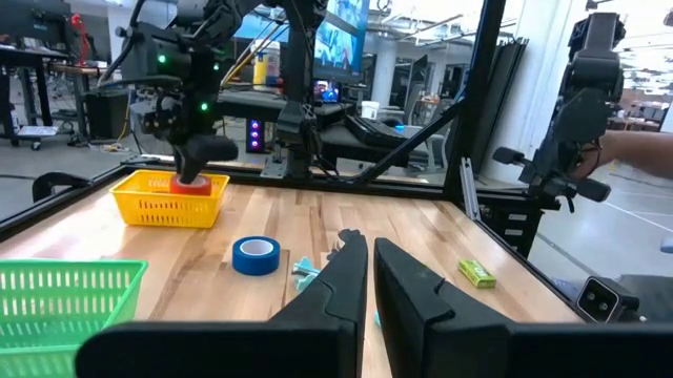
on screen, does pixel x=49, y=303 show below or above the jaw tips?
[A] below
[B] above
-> A
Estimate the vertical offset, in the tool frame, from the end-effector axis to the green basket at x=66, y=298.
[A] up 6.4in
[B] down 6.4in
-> B
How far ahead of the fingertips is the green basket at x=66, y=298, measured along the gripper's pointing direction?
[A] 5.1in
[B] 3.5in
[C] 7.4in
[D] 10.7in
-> C
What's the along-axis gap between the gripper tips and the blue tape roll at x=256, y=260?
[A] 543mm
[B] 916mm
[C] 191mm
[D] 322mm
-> D
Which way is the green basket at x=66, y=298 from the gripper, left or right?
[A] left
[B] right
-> A
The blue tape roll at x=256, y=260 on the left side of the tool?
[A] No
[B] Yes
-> B
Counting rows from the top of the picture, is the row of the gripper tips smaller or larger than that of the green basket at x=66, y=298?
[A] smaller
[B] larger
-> A
